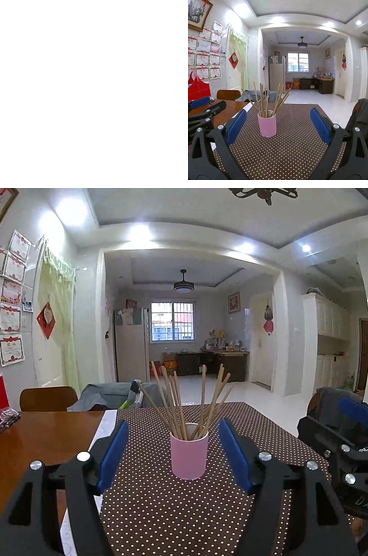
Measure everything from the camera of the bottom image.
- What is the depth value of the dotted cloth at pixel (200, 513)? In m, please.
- Around 0.239 m
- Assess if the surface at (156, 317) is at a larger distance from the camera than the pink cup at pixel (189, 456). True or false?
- True
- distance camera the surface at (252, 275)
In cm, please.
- Around 319.5 cm
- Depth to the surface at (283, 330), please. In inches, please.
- Around 108.3 in
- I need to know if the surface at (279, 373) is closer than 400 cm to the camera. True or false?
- True
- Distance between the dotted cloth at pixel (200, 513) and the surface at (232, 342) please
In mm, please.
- Around 4507 mm
